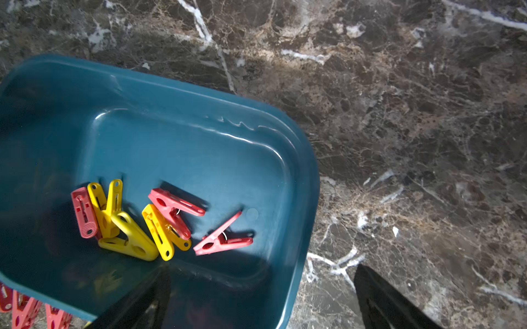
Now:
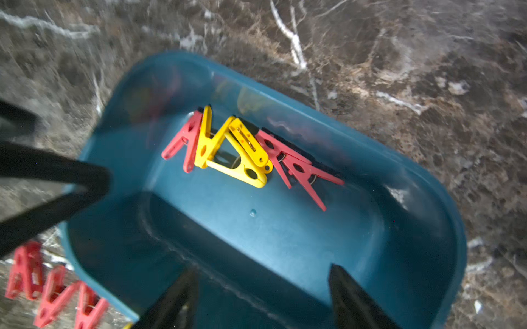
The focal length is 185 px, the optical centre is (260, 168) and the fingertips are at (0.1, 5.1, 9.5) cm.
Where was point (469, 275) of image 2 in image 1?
[386, 205]
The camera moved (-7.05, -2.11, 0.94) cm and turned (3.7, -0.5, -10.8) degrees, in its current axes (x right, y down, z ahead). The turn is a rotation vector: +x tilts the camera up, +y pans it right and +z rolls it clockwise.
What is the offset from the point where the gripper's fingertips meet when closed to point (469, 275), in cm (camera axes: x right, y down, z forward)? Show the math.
Match in image 1: (386, 205)
Lens distortion: small
Without the rotation = (386, 205) rotated by (-3.7, 0.5, 10.8) degrees = (380, 242)
Shift in x = 380 - 469 = -89 px
Pixels from centre = 380 - 260 = 120 px
Depth = (focal length * move right - pixels from centre * move ahead) / shift = (185 * (-7.05) - 120 * 0.94) / (-89) = (-1304.25 - 112.8) / (-89) = -1417.05 / (-89) = 15.9 cm
Right of the camera ≈ 18.1 cm
Down from the camera ≈ 8.6 cm
From the fingertips = (right, down, depth) - fingertips = (18.1, 8.6, 15.9) - (0.1, 5.1, 9.5) = (18.0, 3.5, 6.4) cm
Between the fingers? no
